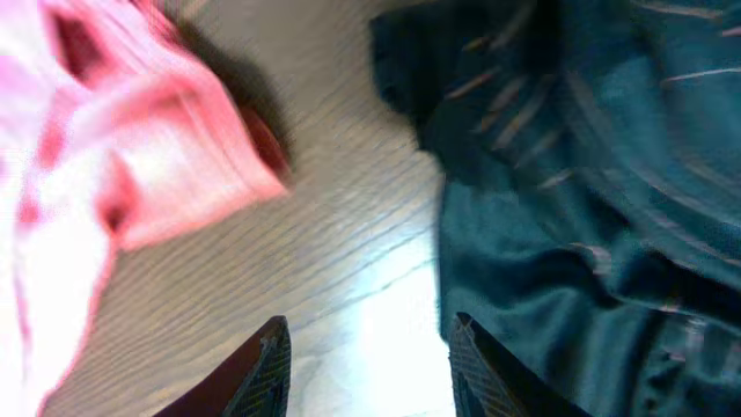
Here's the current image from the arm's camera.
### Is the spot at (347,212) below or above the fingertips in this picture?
above

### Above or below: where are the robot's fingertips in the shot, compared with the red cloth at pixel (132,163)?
below

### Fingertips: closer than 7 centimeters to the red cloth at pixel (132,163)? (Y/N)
N

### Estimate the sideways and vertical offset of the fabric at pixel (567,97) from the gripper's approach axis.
6.2 centimeters right, 5.4 centimeters up

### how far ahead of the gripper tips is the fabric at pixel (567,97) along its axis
approximately 4.7 centimeters

